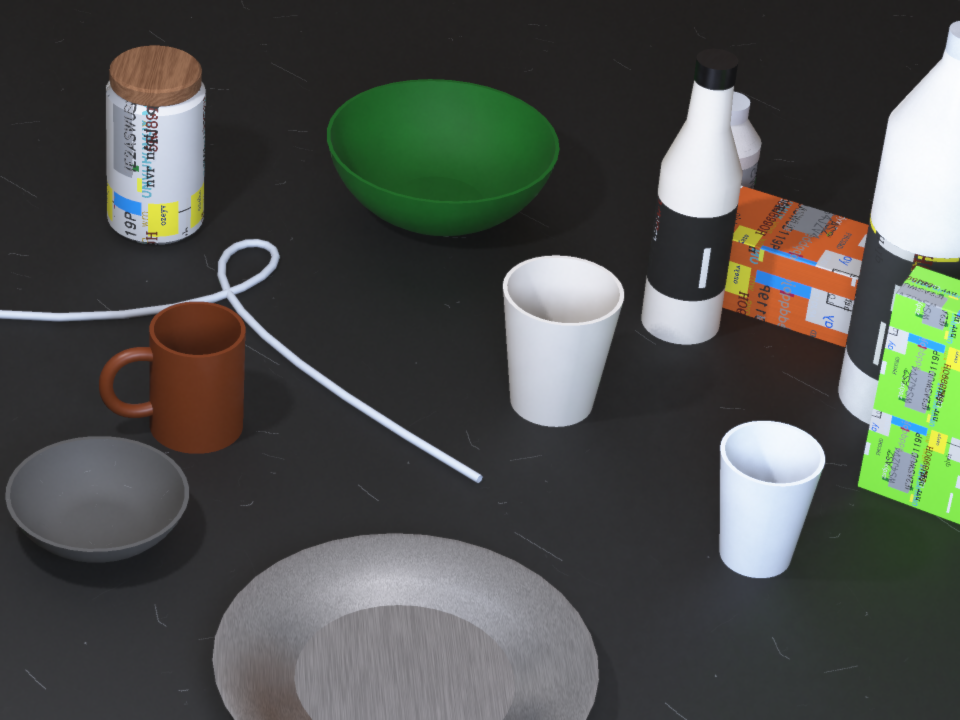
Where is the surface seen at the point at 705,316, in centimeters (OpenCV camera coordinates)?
(17.0, -3.3, 205.8)

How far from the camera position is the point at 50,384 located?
197.2 cm

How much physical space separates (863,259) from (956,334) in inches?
5.65

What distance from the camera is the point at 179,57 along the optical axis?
2080 millimetres

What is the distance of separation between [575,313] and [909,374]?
0.258 m

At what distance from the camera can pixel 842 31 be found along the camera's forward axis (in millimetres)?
2476

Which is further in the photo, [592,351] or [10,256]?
[10,256]

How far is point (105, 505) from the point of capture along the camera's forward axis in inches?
73.30

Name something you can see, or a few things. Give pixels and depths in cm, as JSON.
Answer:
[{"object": "mug", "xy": [188, 377], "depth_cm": 188.1}]

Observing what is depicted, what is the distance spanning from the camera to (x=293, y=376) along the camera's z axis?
200.1 centimetres

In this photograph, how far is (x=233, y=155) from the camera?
2.236 metres

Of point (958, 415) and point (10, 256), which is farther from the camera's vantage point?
point (10, 256)

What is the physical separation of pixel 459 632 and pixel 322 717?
0.397 feet

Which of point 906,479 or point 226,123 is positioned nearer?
point 906,479

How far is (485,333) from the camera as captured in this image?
2061 mm

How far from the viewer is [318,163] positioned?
223.5 centimetres

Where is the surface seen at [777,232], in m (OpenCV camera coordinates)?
(0.227, -0.097, 2.084)

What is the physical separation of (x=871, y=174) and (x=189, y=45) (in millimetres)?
598
